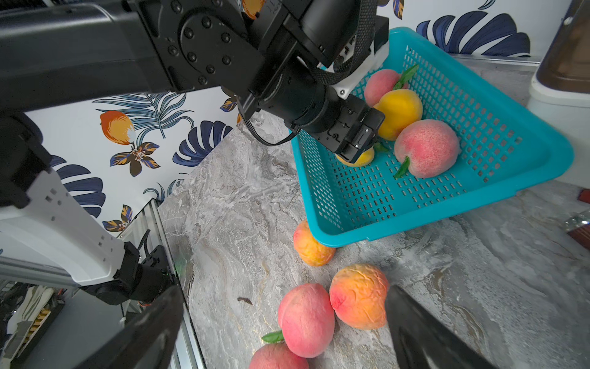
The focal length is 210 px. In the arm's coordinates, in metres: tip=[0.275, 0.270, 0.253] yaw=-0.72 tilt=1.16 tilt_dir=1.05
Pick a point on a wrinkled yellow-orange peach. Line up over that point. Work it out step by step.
Wrinkled yellow-orange peach: at (359, 287)
Where the gripper would land: (361, 332)
Error right in the image ≈ 0.016 m
Error up in the image ≈ 0.037 m
Image right, in the arm's axes = (cos(yaw), sin(yaw)) = (cos(-0.72), sin(-0.72)) = (0.752, -0.659)
Image up, in the arm's axes = (-sin(yaw), cos(yaw)) = (0.659, 0.752)
Move = error right * image right + error up * image up = 0.016 * (0.752, -0.659) + 0.037 * (0.659, 0.752) = (0.036, 0.017) m
Goal = tip + move = (0.275, 0.270) + (0.036, 0.017) = (0.311, 0.287) m
Length of the move = sqrt(0.036^2 + 0.017^2) = 0.040 m
Lined up before the move (within 0.02 m)? 0.040 >= 0.02, so no
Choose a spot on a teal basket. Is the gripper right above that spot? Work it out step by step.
Teal basket: at (515, 154)
Where the gripper would land: (361, 332)
Error right in the image ≈ 0.208 m
Error up in the image ≈ 0.147 m
Image right, in the arm's axes = (cos(yaw), sin(yaw)) = (cos(-0.72), sin(-0.72)) = (0.752, -0.659)
Image up, in the arm's axes = (-sin(yaw), cos(yaw)) = (0.659, 0.752)
Move = error right * image right + error up * image up = 0.208 * (0.752, -0.659) + 0.147 * (0.659, 0.752) = (0.253, -0.027) m
Goal = tip + move = (0.275, 0.270) + (0.253, -0.027) = (0.528, 0.243) m
Length of the move = sqrt(0.253^2 + (-0.027)^2) = 0.254 m
Lined up (within 0.02 m)? 0.254 >= 0.02, so no
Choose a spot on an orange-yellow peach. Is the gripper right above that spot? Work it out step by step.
Orange-yellow peach: at (316, 254)
Where the gripper would land: (361, 332)
Error right in the image ≈ -0.038 m
Error up in the image ≈ 0.085 m
Image right, in the arm's axes = (cos(yaw), sin(yaw)) = (cos(-0.72), sin(-0.72)) = (0.752, -0.659)
Image up, in the arm's axes = (-sin(yaw), cos(yaw)) = (0.659, 0.752)
Move = error right * image right + error up * image up = -0.038 * (0.752, -0.659) + 0.085 * (0.659, 0.752) = (0.027, 0.089) m
Goal = tip + move = (0.275, 0.270) + (0.027, 0.089) = (0.302, 0.359) m
Length of the move = sqrt(0.027^2 + 0.089^2) = 0.093 m
Lined up (within 0.02 m)? 0.093 >= 0.02, so no
